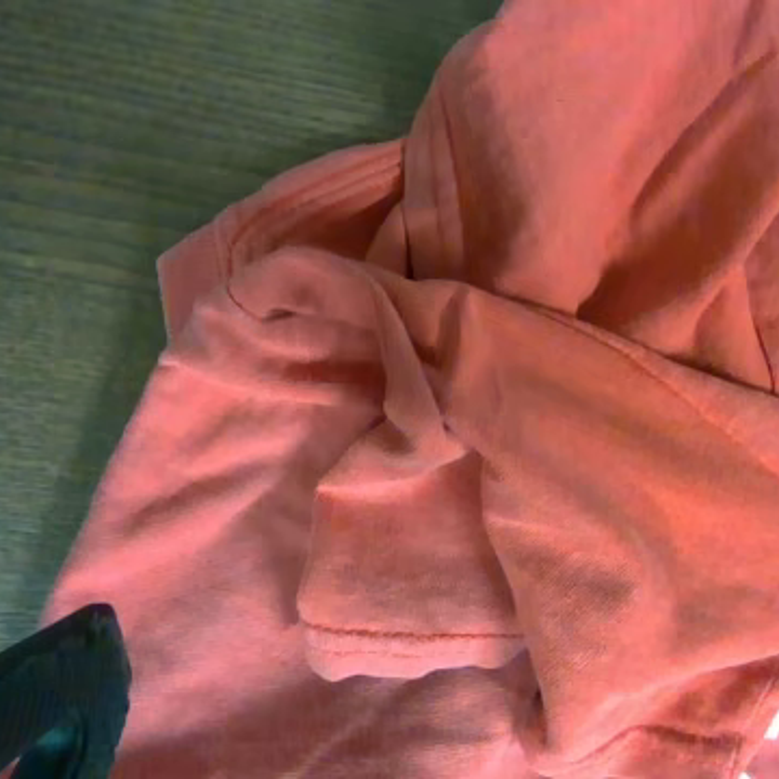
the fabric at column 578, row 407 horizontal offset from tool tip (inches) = 1.0 right
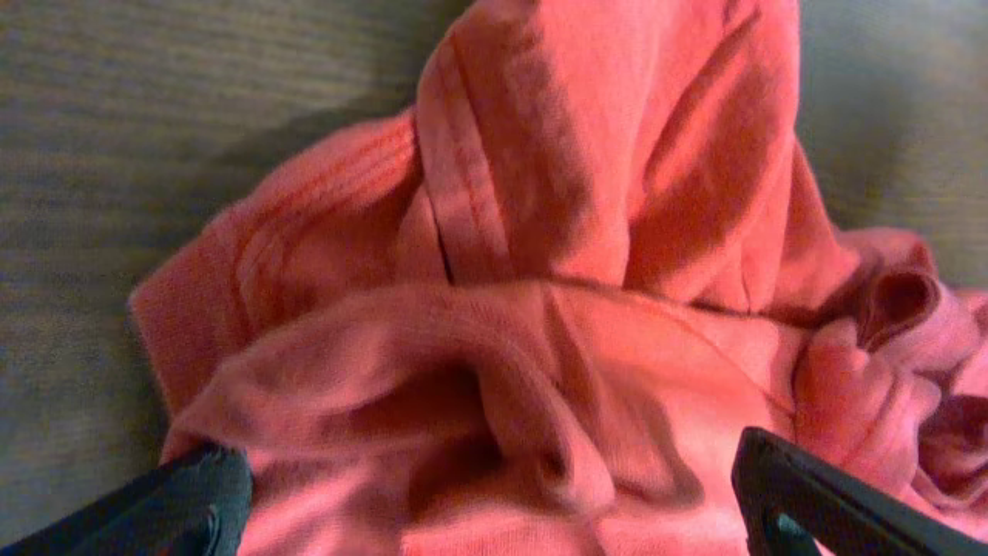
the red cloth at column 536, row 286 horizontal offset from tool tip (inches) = 0.4 right
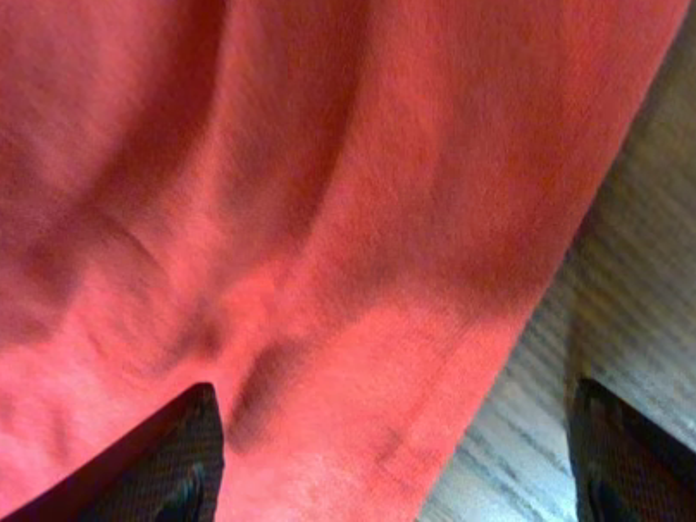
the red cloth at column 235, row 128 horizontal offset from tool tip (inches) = 1.0 left
